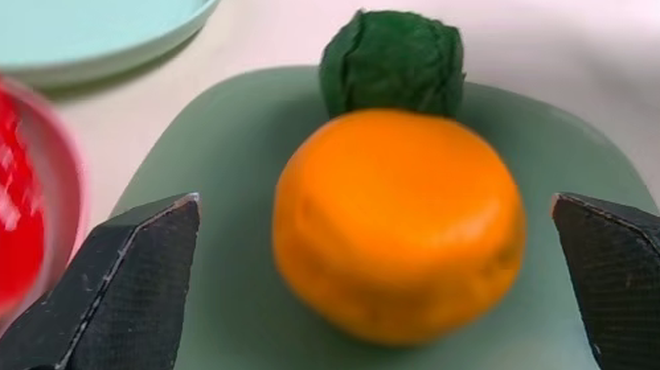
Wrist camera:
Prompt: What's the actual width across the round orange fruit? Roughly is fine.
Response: 3 inches

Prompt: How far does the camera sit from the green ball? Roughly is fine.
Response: 8 inches

